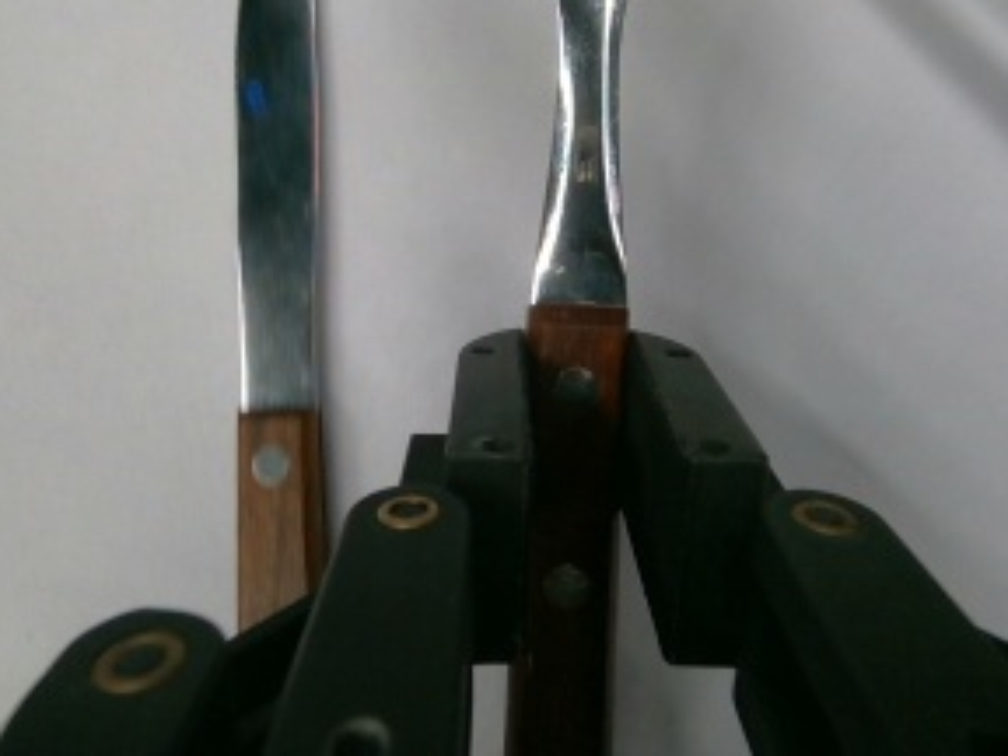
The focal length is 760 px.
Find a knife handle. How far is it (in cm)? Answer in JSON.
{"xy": [281, 519], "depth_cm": 12.1}
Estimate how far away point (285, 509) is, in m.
0.122
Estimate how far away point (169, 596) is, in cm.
12.8
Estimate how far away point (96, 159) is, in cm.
14.0
